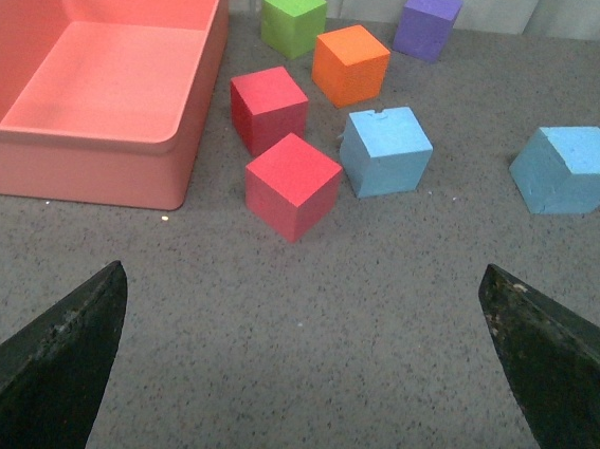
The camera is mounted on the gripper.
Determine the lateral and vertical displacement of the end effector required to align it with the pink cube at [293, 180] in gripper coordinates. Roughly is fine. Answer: 0.02 m to the right / 0.09 m down
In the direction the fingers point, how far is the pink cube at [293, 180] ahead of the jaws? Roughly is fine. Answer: 0.23 m
